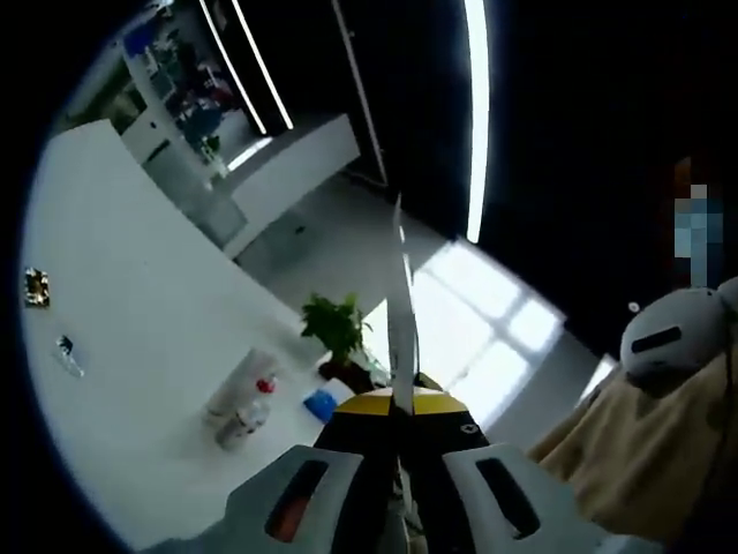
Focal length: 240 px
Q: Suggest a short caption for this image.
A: Gripper over a white table with a plant
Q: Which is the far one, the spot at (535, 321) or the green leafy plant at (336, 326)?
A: the spot at (535, 321)
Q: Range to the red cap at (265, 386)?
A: about 0.33 m
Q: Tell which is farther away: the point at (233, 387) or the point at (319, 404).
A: the point at (319, 404)
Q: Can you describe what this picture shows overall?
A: A wide, tilted fisheye view looks past a gripper onto a white tabletop holding a few small items and a leafy plant. Beyond the table is a room with a grey floor, bright strip lights and a patch of light on the floor. Part of a person in tan clothing appears at the right, with the face pixelated.
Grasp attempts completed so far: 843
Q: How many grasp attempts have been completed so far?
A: So far, 843 grasp attempts have been completed.
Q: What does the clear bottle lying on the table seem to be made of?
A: Clear plastic
